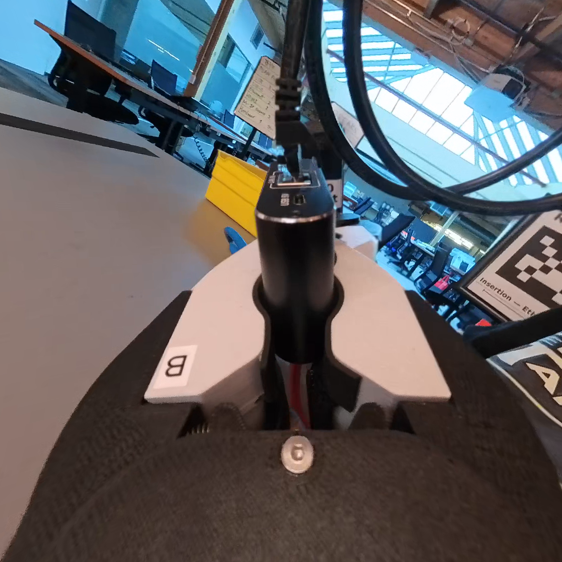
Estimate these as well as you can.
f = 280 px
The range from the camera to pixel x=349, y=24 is 8cm.
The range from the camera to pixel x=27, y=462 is 13cm.
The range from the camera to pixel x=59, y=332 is 18cm.
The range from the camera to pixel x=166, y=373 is 7cm.
